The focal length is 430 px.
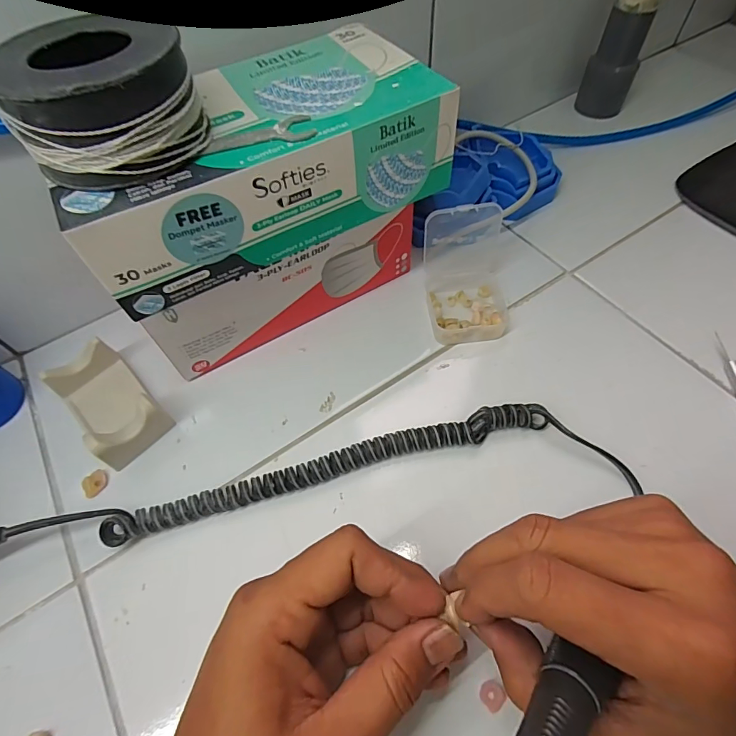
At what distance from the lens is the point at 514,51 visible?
46.1 centimetres

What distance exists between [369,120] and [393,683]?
0.257m

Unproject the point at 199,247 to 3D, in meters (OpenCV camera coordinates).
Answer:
(-0.086, -0.062, 0.219)

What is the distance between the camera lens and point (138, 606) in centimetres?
24.1

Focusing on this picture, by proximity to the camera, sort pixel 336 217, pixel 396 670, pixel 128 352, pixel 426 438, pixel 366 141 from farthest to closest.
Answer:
pixel 128 352 > pixel 426 438 > pixel 336 217 > pixel 366 141 > pixel 396 670

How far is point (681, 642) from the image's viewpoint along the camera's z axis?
128 millimetres

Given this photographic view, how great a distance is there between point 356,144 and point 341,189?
0.081 feet

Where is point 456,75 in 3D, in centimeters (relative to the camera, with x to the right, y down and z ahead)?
(9.9, -32.7, 48.1)

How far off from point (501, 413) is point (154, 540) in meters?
0.229

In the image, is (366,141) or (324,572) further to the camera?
(366,141)

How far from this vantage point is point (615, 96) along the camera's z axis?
17.95 inches

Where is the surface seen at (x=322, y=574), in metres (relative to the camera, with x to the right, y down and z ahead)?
(-0.019, 0.085, 0.177)

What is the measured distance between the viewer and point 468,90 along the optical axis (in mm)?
489

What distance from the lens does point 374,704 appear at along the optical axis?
0.531 feet

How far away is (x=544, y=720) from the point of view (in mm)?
137

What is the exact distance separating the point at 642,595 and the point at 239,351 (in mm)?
271

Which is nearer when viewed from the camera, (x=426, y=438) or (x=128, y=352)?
(x=426, y=438)

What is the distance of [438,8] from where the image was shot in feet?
1.458

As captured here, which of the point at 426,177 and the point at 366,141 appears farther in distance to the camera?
the point at 426,177

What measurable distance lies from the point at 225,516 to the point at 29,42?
0.260 m

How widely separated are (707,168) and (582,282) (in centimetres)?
18.6

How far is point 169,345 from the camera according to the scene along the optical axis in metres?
0.283

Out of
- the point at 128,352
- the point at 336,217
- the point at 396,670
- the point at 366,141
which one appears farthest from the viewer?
the point at 128,352
